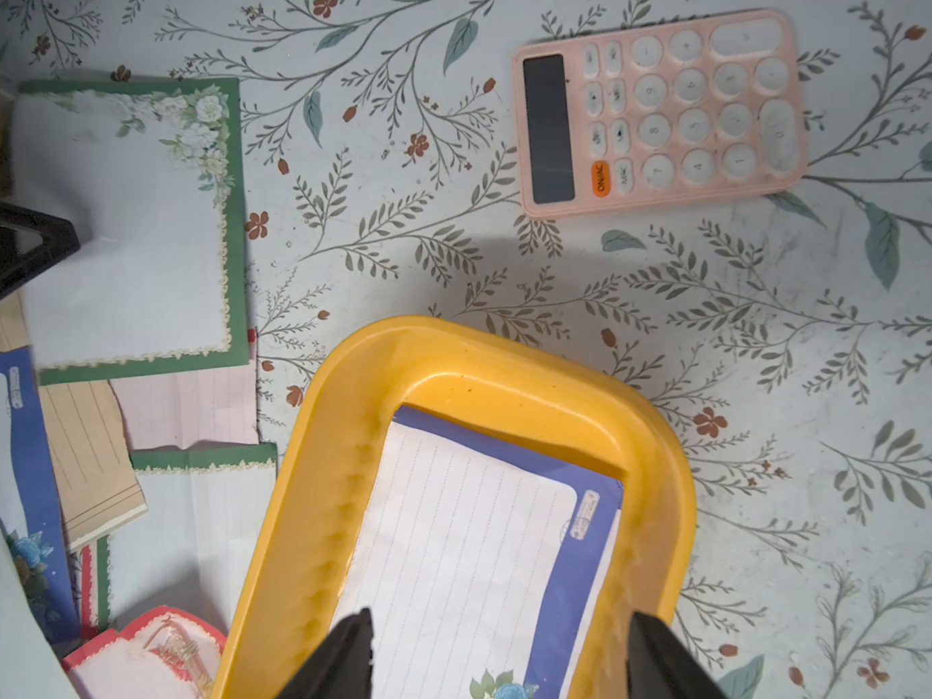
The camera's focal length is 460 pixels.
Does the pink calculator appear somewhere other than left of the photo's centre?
yes
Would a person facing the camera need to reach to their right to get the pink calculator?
no
